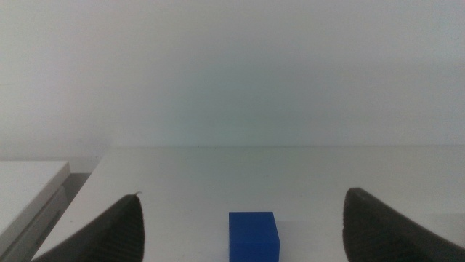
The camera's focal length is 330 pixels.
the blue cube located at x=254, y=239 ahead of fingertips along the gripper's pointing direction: 16.6 centimeters
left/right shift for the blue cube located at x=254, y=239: right 1.7 centimeters
